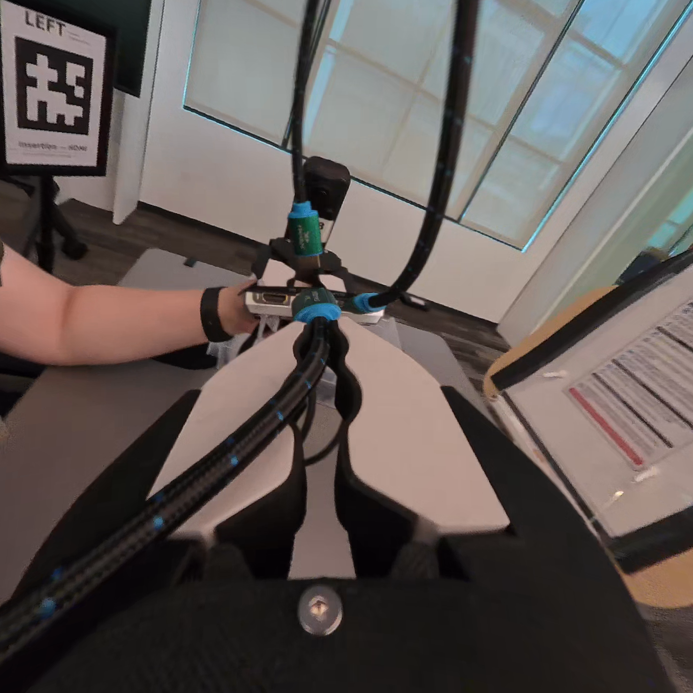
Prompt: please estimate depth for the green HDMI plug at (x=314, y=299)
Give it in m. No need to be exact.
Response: Maybe 0.14 metres.

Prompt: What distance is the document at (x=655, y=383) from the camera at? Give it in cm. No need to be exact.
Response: Approximately 43 centimetres.

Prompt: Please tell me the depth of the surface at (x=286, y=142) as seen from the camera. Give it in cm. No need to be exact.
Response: 271 centimetres or so.

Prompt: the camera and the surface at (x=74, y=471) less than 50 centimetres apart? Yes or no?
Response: yes

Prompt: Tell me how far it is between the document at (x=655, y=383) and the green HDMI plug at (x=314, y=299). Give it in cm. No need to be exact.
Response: ~46 centimetres

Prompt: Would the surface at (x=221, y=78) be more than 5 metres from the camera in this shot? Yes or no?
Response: no

